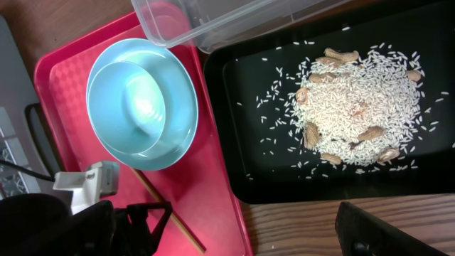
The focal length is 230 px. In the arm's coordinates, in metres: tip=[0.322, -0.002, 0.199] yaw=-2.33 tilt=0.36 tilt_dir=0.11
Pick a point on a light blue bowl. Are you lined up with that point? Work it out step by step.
Light blue bowl: pixel (135, 50)
Where the gripper would land: (272, 124)
Gap right in the image ≈ -0.188 m
Gap up in the image ≈ 0.093 m
Image right, in the arm's axes = (cos(yaw), sin(yaw)) = (cos(-2.33), sin(-2.33)) = (-0.688, -0.725)
Image up, in the arm's axes = (-sin(yaw), cos(yaw)) = (0.725, -0.688)
Move = gap right × image right + gap up × image up = -0.188 × (-0.688, -0.725) + 0.093 × (0.725, -0.688) = (0.197, 0.072) m
Goal = tip + move = (0.322, -0.002) + (0.197, 0.072) = (0.519, 0.070) m
Length of the move = √(0.197² + 0.072²) = 0.210 m
Lined up (within 0.02 m)? 0.210 ≥ 0.02, so no
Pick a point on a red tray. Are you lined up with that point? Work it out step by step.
Red tray: pixel (192, 183)
Where the gripper would land: (272, 124)
Gap right in the image ≈ -0.114 m
Gap up in the image ≈ -0.097 m
Image right, in the arm's axes = (cos(yaw), sin(yaw)) = (cos(-2.33), sin(-2.33)) = (-0.688, -0.725)
Image up, in the arm's axes = (-sin(yaw), cos(yaw)) = (0.725, -0.688)
Move = gap right × image right + gap up × image up = -0.114 × (-0.688, -0.725) + (-0.097) × (0.725, -0.688) = (0.008, 0.149) m
Goal = tip + move = (0.322, -0.002) + (0.008, 0.149) = (0.330, 0.147) m
Length of the move = √(0.008² + 0.149²) = 0.149 m
Lined up (within 0.02 m)? 0.149 ≥ 0.02, so no
